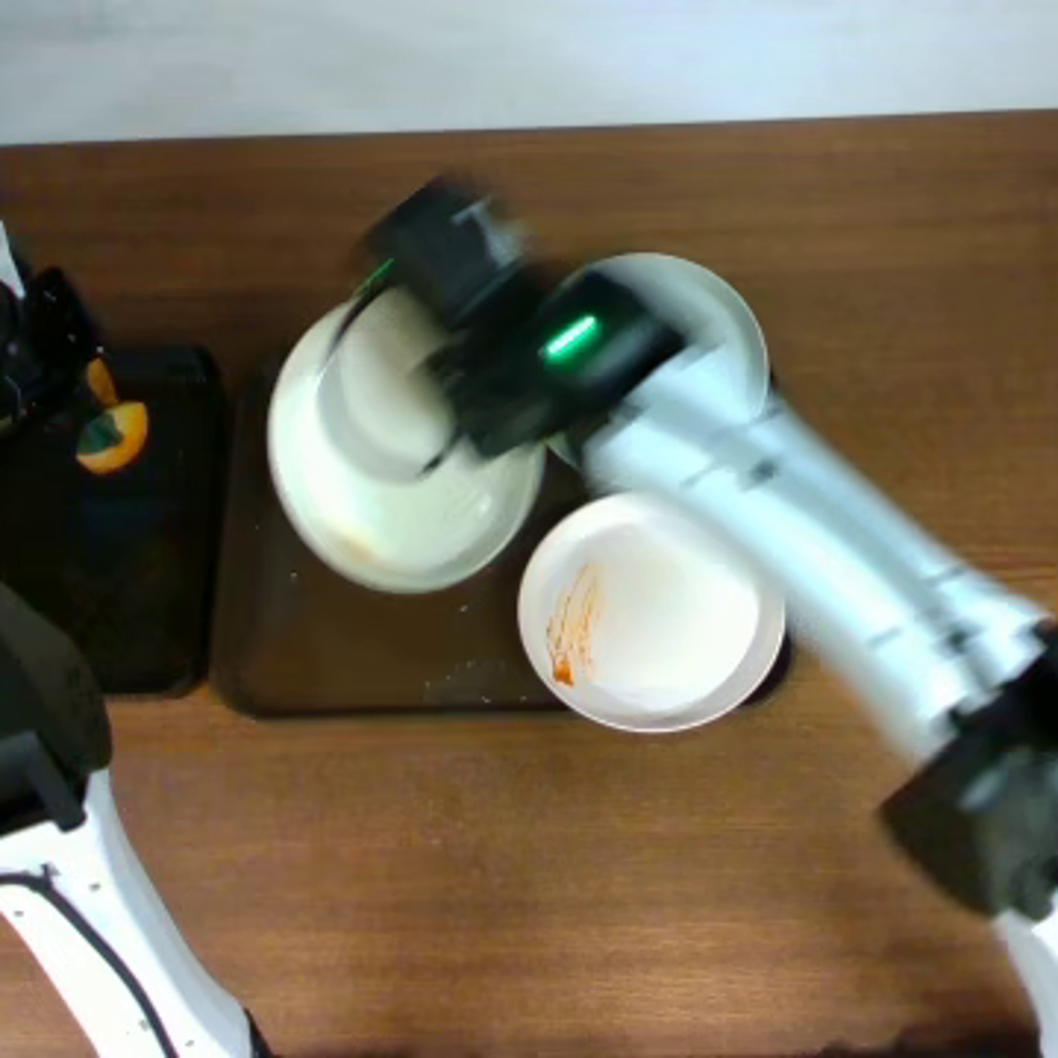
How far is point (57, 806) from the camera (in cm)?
56.0
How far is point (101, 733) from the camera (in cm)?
58.2
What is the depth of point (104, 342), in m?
0.759
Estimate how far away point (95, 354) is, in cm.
75.7
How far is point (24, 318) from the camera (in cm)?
73.3
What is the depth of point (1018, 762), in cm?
47.6
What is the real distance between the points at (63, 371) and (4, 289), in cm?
5.5
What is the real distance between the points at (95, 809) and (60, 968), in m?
0.080
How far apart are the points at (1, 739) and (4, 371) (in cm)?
27.4
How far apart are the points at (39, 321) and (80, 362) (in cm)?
3.1
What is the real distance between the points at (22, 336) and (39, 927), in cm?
32.1
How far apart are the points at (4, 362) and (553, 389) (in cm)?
36.1
